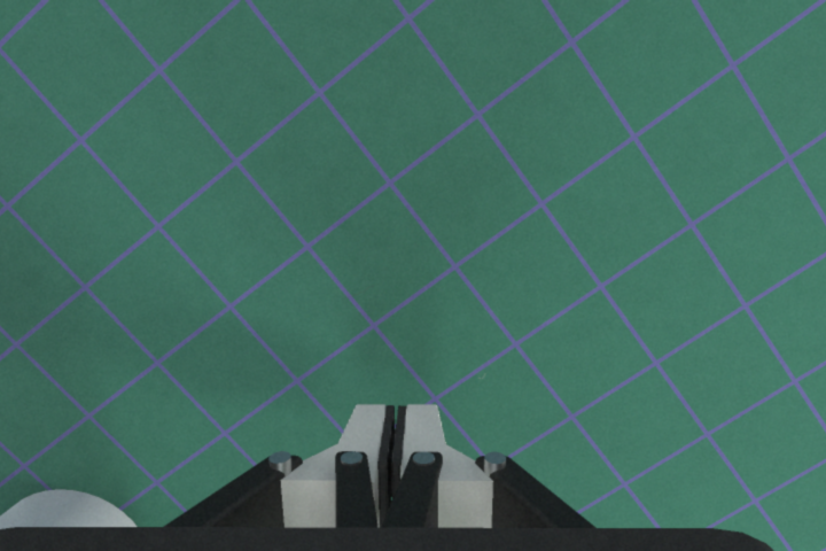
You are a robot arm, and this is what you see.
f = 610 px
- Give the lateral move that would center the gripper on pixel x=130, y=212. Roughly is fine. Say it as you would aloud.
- Left seven centimetres
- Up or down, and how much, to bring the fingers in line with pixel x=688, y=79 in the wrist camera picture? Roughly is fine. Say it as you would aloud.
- Up nine centimetres
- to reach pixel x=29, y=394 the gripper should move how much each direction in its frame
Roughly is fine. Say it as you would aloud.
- Left ten centimetres, up zero centimetres, forward two centimetres
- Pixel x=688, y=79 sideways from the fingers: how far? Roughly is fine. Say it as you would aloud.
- Right seven centimetres
